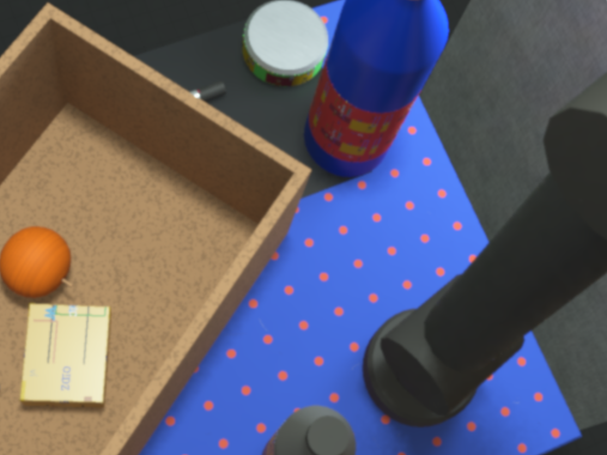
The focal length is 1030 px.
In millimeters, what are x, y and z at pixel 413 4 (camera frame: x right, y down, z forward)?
(82, -166, 767)

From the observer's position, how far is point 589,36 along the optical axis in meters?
1.048

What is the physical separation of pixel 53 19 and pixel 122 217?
0.210 m

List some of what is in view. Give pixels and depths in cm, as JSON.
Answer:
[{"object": "bottle", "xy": [376, 67], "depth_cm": 81.1}, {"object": "can", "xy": [284, 42], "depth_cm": 102.9}, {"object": "box", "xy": [66, 356], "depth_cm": 90.8}]

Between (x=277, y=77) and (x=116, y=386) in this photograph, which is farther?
(x=277, y=77)

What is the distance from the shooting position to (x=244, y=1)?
6.701 feet

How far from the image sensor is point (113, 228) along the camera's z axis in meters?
0.982

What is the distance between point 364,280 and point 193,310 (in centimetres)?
16.7

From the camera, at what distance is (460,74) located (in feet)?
4.488

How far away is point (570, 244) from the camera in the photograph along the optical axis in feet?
1.770

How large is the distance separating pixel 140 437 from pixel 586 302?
633 mm

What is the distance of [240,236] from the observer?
0.995m

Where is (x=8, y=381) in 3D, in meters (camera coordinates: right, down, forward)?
(-0.261, 0.136, 0.926)

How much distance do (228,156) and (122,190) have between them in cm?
14.9

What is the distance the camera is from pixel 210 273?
0.980 m

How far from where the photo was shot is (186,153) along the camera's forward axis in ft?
3.112
